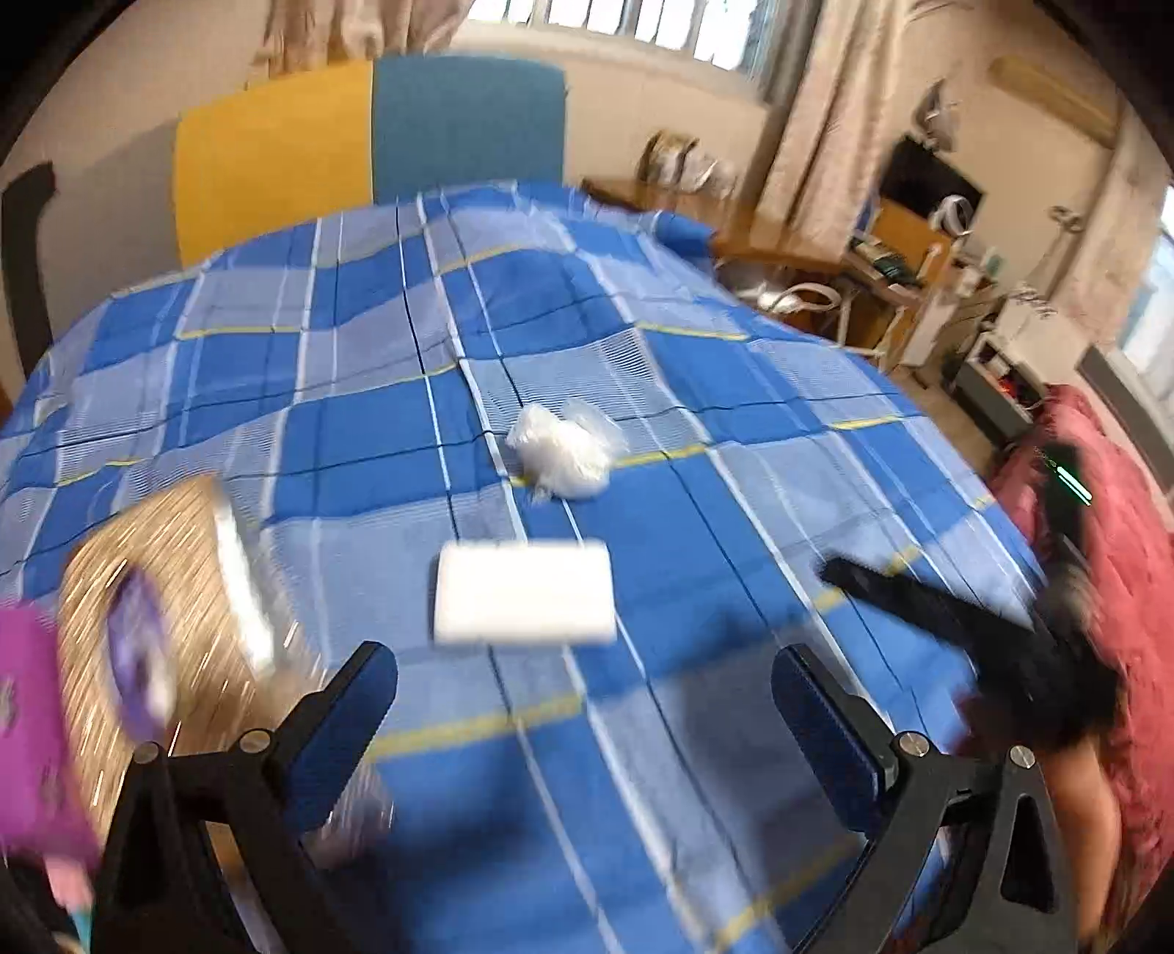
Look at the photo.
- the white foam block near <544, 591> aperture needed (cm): 6
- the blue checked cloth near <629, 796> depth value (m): 0.20
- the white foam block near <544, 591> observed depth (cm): 24
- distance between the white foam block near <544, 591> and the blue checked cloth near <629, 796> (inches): 5
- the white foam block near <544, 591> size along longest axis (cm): 10
